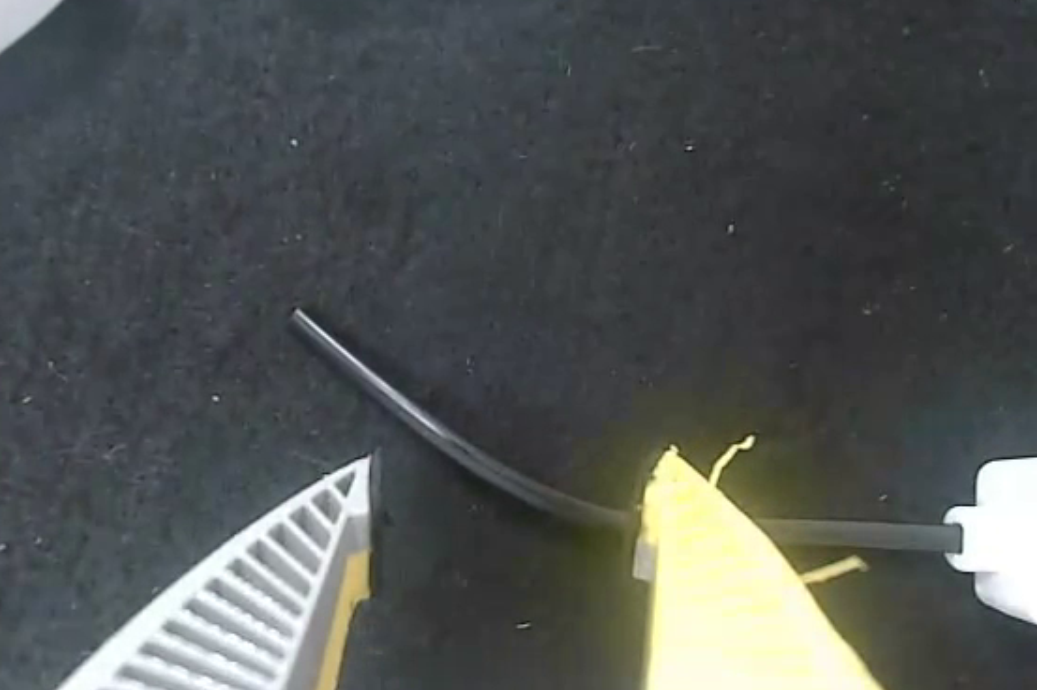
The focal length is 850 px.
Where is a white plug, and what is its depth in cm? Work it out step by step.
Location: (1021, 531)
Edges: (1013, 460), (1013, 615)
Size in pixels = 615 − 460 = 155 px
Physical size ≈ 2.7 cm
Distance from the camera = focal length × physical size ÷ size in pixels = 850 × 2.7 ÷ 155 = 14.8 cm
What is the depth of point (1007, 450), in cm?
16.6
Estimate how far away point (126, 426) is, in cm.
15.4
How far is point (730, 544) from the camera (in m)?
0.10
